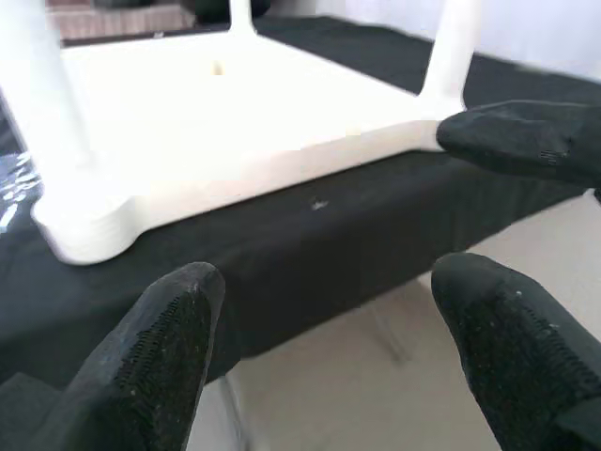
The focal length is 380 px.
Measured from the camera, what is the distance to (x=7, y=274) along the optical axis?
20.2 cm

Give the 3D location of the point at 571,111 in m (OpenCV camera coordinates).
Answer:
(0.093, -0.040, 0.133)

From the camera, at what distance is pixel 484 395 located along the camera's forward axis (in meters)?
0.077

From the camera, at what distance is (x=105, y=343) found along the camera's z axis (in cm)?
6.7

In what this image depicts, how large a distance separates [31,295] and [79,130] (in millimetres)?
87

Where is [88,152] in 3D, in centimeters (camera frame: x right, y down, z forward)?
(-10.9, -3.7, 19.3)

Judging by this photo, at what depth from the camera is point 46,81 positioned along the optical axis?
162mm

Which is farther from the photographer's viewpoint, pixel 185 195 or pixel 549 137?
pixel 185 195

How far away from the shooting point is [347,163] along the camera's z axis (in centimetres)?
29.9

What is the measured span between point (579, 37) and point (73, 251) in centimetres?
74.6

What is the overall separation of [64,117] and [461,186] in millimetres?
263

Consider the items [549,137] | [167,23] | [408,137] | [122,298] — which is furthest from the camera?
[167,23]

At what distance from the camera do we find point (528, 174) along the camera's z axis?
14.5 cm

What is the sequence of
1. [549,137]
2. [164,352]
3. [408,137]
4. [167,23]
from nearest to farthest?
[164,352]
[549,137]
[408,137]
[167,23]

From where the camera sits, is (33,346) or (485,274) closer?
(485,274)

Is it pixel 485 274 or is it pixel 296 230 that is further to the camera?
pixel 296 230

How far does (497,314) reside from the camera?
2.97 inches

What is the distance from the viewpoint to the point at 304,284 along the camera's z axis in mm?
253

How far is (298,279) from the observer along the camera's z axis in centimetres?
24.7

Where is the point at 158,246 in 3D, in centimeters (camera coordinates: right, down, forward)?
(-8.6, 1.2, 22.4)

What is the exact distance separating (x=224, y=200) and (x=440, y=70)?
8.97 inches

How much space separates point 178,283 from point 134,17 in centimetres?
106.8

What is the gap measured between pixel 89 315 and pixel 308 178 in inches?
6.50
